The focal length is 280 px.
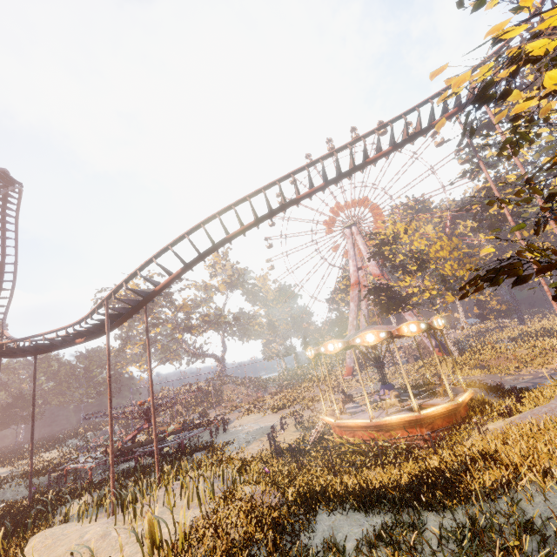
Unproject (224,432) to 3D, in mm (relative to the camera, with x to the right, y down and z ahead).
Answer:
(-4807, 13574, 24609)

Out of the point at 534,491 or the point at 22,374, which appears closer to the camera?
the point at 534,491

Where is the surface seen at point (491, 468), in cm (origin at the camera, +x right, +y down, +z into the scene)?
(512, 458, 671)

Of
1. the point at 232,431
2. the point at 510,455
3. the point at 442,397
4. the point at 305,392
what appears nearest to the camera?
the point at 510,455

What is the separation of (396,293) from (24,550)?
1531 inches

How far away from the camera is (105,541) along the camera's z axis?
8766mm

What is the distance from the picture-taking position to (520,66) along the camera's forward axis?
281 centimetres

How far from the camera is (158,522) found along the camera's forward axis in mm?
7566

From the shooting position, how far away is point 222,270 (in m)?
72.6

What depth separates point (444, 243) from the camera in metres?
33.5

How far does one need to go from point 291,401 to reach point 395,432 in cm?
2096

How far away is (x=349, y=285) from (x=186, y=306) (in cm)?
3565

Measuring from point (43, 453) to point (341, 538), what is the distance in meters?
40.1

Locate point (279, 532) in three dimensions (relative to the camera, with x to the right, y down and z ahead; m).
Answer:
(0.03, 6.29, 6.90)

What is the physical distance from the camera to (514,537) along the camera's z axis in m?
4.40

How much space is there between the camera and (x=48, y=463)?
25219mm

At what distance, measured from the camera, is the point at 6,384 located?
55.8m

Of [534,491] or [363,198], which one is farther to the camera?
[363,198]

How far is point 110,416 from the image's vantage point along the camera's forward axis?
12680 millimetres

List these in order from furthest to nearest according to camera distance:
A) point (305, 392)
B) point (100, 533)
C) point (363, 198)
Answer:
point (363, 198) → point (305, 392) → point (100, 533)

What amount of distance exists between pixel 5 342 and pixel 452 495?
23578 millimetres

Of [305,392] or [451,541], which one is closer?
[451,541]

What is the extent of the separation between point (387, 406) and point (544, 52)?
1353 cm
